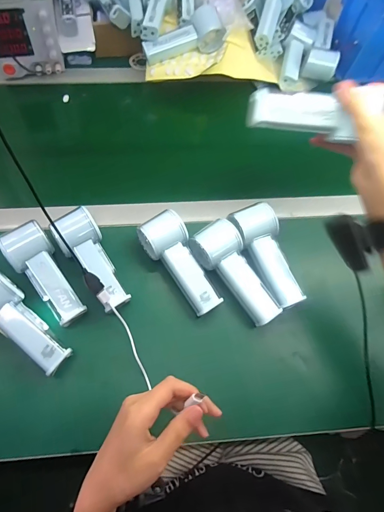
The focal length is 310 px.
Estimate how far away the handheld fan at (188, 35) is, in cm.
59.7
